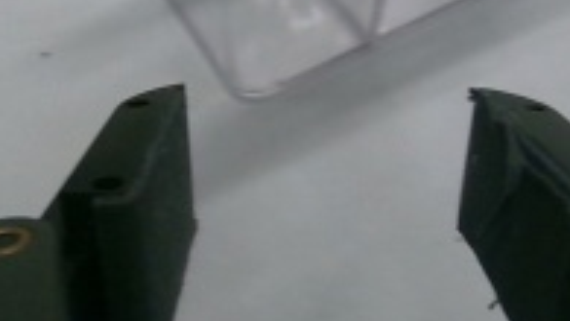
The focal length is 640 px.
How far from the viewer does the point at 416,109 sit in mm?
177

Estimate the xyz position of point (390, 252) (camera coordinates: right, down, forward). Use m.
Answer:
(0.026, 0.023, 0.155)

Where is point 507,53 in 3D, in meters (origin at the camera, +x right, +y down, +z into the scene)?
(0.065, -0.031, 0.188)

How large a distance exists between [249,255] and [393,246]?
0.035 metres

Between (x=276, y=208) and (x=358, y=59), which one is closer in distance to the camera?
(x=276, y=208)

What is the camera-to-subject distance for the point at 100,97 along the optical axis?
0.584 ft

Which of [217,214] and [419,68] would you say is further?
[419,68]

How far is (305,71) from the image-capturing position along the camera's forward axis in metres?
0.183

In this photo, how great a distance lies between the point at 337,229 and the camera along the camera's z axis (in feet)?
0.520

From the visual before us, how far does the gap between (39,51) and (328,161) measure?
9.1cm

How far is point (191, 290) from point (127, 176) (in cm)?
7.2

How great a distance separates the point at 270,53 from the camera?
185 mm

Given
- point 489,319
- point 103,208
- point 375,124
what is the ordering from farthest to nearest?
point 375,124 → point 489,319 → point 103,208

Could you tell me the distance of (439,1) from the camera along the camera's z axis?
198mm

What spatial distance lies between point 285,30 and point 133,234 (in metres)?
0.122

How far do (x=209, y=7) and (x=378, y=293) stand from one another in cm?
10.0

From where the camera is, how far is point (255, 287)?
0.150m

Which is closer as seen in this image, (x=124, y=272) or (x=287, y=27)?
(x=124, y=272)

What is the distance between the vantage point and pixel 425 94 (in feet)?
0.589

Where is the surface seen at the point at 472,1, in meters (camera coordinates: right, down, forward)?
(0.058, -0.049, 0.198)

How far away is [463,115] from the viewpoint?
0.579 ft

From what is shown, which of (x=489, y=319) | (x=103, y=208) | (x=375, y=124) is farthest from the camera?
(x=375, y=124)
